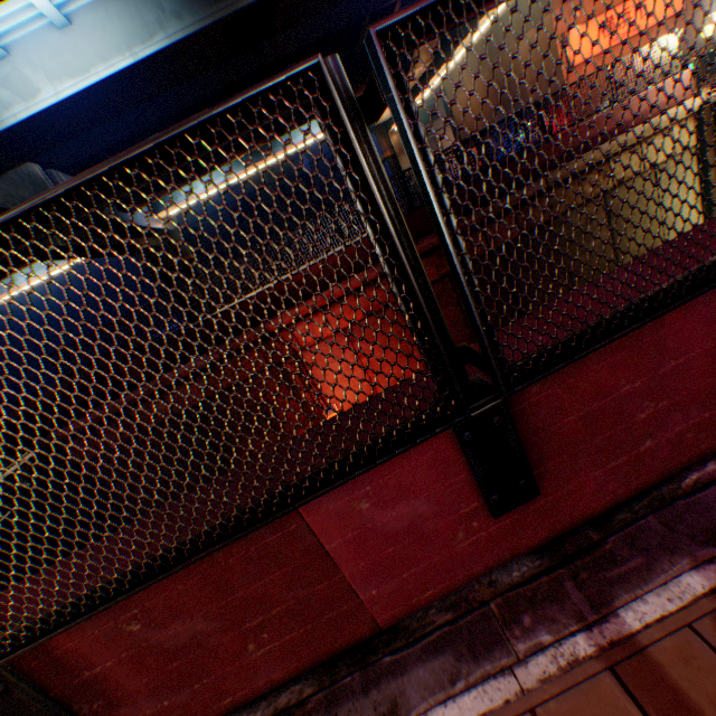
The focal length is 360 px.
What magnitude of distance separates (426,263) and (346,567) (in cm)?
1137

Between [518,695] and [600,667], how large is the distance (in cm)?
34

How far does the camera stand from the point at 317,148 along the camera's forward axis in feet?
129

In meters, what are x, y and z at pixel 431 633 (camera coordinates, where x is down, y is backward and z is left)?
(1.33, -1.72, -0.35)

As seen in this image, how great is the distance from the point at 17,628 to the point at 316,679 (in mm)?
1290

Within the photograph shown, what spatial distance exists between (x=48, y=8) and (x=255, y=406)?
11.4m

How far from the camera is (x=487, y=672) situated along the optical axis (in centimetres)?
153

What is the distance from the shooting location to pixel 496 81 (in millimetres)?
23000

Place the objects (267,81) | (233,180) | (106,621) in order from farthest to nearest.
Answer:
(233,180) → (106,621) → (267,81)

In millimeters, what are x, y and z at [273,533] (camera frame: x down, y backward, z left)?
(763, -1561, 368)

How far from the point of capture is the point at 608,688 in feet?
4.40

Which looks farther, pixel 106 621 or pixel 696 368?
pixel 696 368

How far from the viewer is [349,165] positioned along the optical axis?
102 cm

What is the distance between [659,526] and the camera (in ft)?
5.55

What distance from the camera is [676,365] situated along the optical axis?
166 centimetres

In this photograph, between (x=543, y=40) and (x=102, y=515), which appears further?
(x=543, y=40)

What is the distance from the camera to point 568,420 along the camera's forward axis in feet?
5.41

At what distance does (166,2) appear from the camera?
368 inches

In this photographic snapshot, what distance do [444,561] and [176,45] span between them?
13503 millimetres

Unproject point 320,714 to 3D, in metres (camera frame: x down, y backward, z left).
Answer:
(1.64, -1.65, 0.17)

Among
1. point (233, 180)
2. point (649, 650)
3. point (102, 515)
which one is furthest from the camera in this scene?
point (233, 180)

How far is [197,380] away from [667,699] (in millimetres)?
12421

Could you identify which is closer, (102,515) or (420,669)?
(420,669)
